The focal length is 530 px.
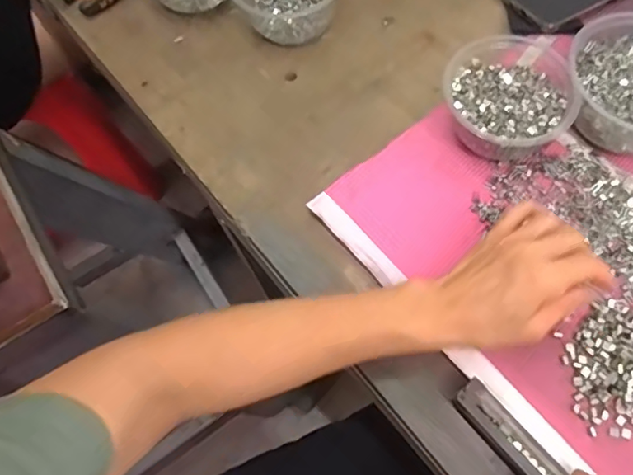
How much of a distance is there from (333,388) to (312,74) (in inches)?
28.93

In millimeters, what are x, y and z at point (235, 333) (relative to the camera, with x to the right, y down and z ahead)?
(-52, 63, 361)

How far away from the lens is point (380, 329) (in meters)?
0.365

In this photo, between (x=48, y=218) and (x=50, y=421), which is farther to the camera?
(x=48, y=218)

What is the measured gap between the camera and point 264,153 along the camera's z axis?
50.9cm

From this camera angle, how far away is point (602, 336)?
1.296ft

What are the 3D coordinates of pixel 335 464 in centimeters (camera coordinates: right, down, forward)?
(2.4, 24.4, 58.2)

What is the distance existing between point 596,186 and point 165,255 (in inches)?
37.35

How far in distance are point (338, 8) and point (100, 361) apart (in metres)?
0.425

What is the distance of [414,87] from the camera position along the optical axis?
0.526 m

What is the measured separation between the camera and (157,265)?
3.966 ft

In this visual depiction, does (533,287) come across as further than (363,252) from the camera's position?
No

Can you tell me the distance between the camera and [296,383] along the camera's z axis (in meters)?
0.383

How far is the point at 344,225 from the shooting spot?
1.516 feet

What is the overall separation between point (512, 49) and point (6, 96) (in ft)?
2.452

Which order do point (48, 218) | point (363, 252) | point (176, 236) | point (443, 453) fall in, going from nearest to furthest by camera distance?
point (443, 453), point (363, 252), point (48, 218), point (176, 236)

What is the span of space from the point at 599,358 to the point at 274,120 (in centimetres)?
36.0

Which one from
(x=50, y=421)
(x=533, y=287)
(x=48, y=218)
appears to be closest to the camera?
(x=50, y=421)

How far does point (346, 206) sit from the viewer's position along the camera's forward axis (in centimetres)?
46.4

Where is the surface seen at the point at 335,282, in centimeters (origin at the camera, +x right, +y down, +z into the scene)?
(1.7, 3.7, 44.8)

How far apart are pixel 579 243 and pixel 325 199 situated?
214 mm

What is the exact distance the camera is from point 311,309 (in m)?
0.371
